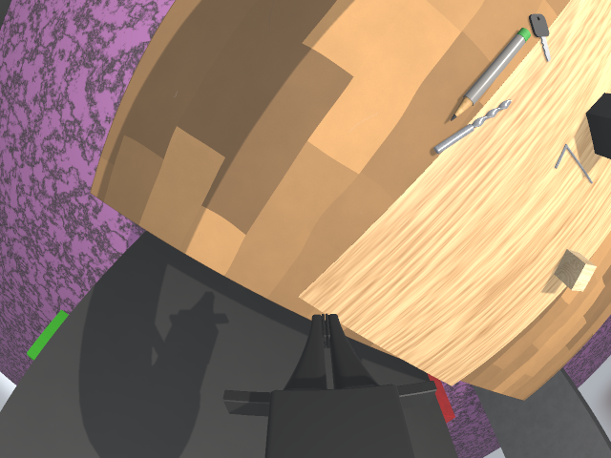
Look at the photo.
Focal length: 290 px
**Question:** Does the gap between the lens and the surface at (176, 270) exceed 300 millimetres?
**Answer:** Yes

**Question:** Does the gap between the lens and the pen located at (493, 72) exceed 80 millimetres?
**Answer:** Yes

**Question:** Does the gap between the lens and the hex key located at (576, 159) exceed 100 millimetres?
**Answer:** Yes

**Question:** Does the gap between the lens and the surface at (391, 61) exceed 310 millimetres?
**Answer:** No

